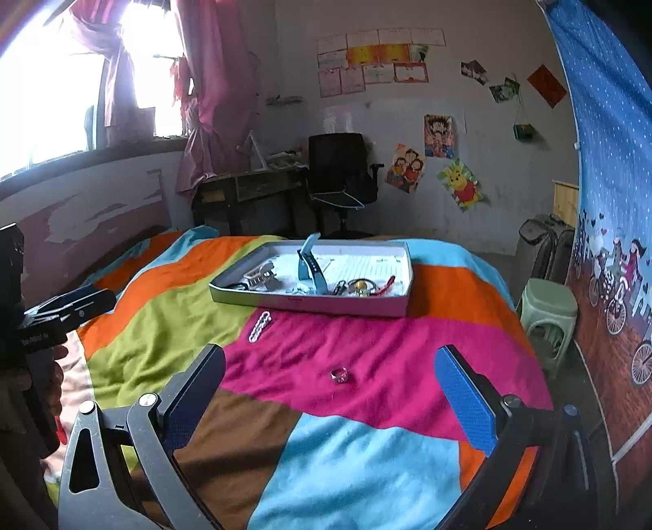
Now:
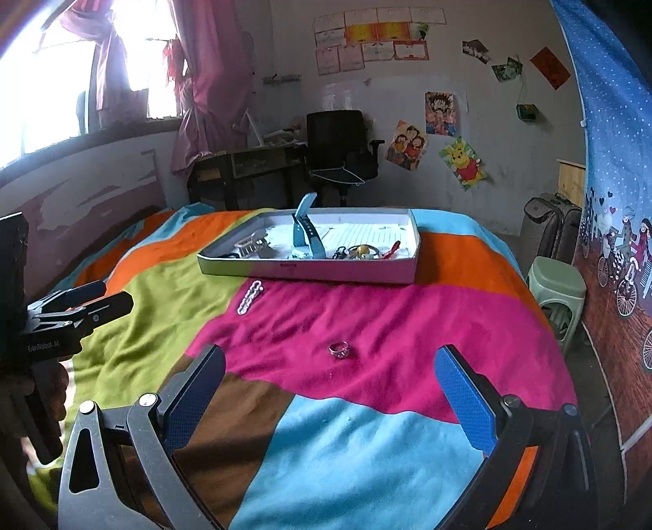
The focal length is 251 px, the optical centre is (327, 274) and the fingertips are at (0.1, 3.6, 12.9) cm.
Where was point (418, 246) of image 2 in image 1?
[411, 281]
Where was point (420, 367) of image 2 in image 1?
[408, 391]
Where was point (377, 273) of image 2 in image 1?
[373, 307]
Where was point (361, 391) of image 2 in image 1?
[357, 410]
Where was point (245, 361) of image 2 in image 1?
[258, 384]
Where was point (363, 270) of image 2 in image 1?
[360, 305]
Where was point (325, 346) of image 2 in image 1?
[327, 372]
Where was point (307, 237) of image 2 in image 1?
[311, 272]
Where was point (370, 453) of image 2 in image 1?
[364, 459]
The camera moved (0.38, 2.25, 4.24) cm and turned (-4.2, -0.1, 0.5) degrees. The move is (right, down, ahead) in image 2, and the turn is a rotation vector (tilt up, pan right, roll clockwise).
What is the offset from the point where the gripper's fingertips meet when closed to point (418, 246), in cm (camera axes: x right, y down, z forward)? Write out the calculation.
In image 1: (411, 281)
Lens distortion: too large to triangulate
Estimated depth ≈ 31.9 cm
Right of the camera ≈ 12.2 cm
Down from the camera ≈ -3.8 cm
From the fingertips = (right, down, depth) - fingertips = (12.2, -3.8, 31.9) - (0.1, 3.6, 12.9) = (12.1, -7.4, 19.0) cm
Between the fingers? no
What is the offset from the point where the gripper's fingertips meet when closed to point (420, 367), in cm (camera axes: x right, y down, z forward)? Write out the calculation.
In image 1: (408, 391)
Lens distortion: too large to triangulate
Estimated depth ≈ 21.3 cm
Right of the camera ≈ 8.7 cm
Down from the camera ≈ 8.7 cm
From the fingertips = (right, down, depth) - fingertips = (8.7, 8.7, 21.3) - (0.1, 3.6, 12.9) = (8.6, 5.1, 8.4) cm
Between the fingers? no
